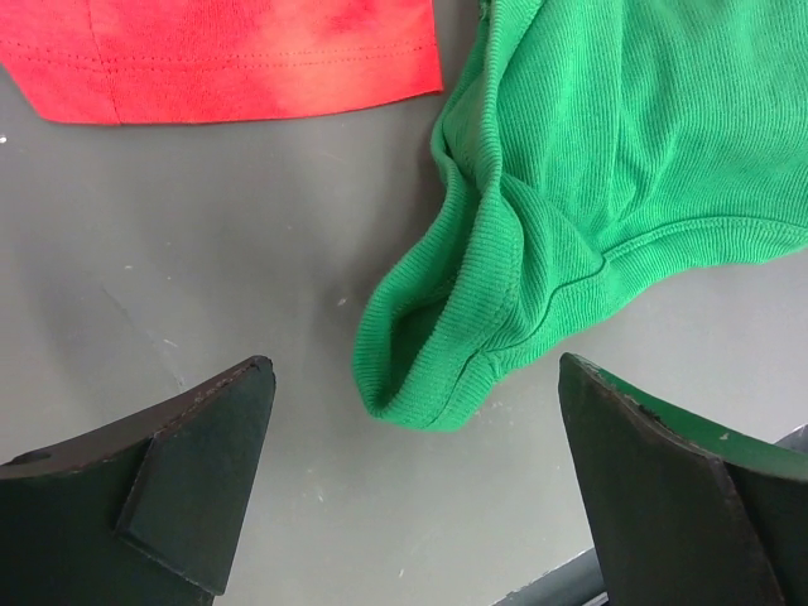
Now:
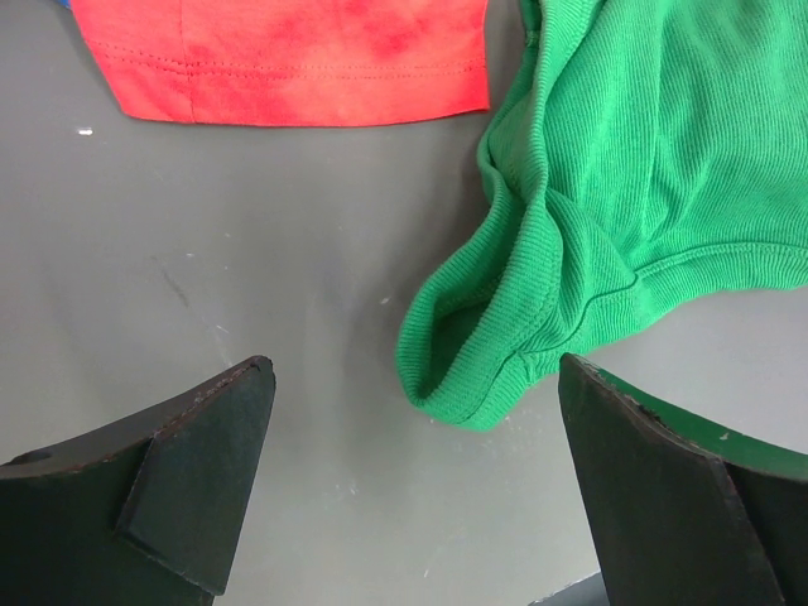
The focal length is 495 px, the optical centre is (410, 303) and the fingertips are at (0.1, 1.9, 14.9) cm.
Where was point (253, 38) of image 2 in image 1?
[173, 27]
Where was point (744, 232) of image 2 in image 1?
[715, 207]
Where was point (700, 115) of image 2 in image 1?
[665, 87]
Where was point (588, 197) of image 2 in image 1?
[550, 182]
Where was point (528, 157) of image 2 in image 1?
[481, 145]
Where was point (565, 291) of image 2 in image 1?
[527, 285]
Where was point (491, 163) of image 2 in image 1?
[446, 150]
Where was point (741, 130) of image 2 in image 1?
[708, 102]
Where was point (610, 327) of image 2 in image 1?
[577, 316]
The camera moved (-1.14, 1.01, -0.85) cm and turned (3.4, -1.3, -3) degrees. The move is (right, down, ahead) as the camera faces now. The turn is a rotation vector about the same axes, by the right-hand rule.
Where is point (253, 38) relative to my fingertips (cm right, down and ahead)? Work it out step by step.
Match in image 1: (173, 27)
Lens distortion: small
Corrected for the turn = (173, 27) rotated by (-3.4, 1.3, 3) degrees = (207, 56)
Disparity in x = 207 - 253 = -46 px
Pixels from centre = 207 - 410 = -203 px
Depth = (focal length · move right - pixels from centre · move ahead) / disparity = (495 · (-1.14) - (-203) · (-0.85)) / (-46) = (-564.3 - 172.55) / (-46) = -736.85 / (-46) = 16.0 cm
Right of the camera ≈ -5.2 cm
Down from the camera ≈ -8.7 cm
Offset = (right, down, depth) - fingertips = (-5.2, -8.7, 16.0) - (0.1, 1.9, 14.9) = (-5.3, -10.6, 1.1) cm
Is that point where the fingertips would close? no
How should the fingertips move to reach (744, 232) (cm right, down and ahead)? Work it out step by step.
Match in image 1: (715, 207)
Lens distortion: small
Corrected for the turn = (715, 207) rotated by (-3.4, 1.3, 3) degrees = (732, 252)
Disparity in y = 252 - 232 = 20 px
Pixels from centre = 252 - 303 = -51 px
Depth = (focal length · move down - pixels from centre · move ahead) / disparity = (495 · 1.01 - (-51) · (-0.85)) / 20 = (499.95 - 43.35) / 20 = 456.6 / 20 = 22.8 cm
Right of the camera ≈ 15.6 cm
Down from the camera ≈ -3.3 cm
Offset = (right, down, depth) - fingertips = (15.6, -3.3, 22.8) - (0.1, 1.9, 14.9) = (15.5, -5.2, 7.9) cm
Is that point where the fingertips would close? no
